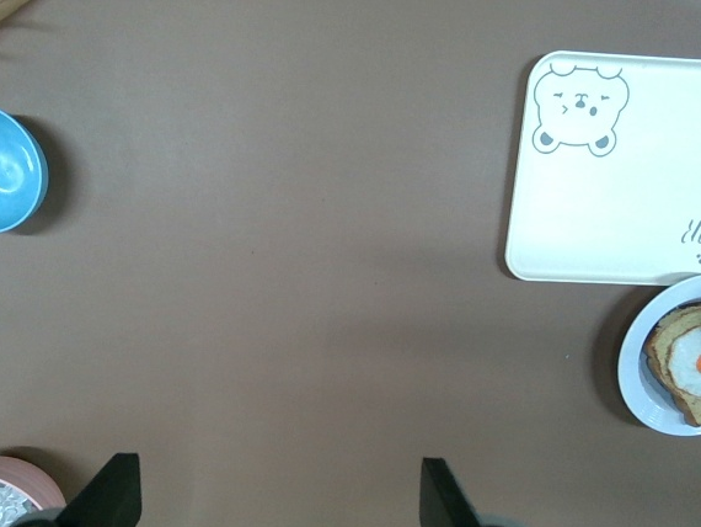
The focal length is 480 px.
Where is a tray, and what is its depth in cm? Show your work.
Pixel: (606, 191)
Edge pixels: (602, 282), (610, 55)
Size in pixels = sqrt((610 - 602)^2 + (282 - 55)^2) = 227 px
True size ≈ 27.0 cm
Distance = focal length * true size / size in pixels = 480 * 27.0 / 227 = 57.1 cm
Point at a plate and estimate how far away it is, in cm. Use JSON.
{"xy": [645, 394], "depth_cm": 61.8}
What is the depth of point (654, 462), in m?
0.673
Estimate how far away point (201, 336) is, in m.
0.604
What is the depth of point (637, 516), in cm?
69.1
